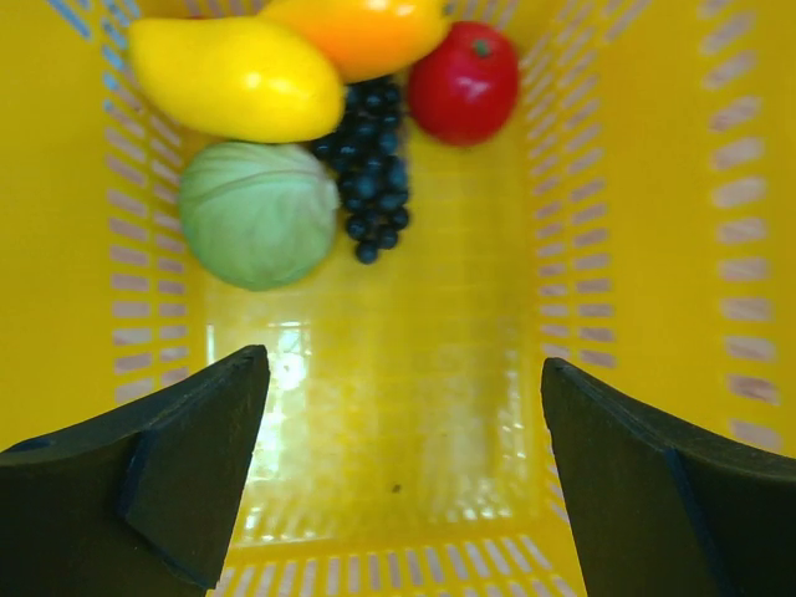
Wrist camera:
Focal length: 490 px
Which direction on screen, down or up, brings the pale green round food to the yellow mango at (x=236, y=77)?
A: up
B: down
A

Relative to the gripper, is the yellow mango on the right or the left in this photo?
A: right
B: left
B

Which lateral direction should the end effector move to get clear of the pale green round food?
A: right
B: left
A

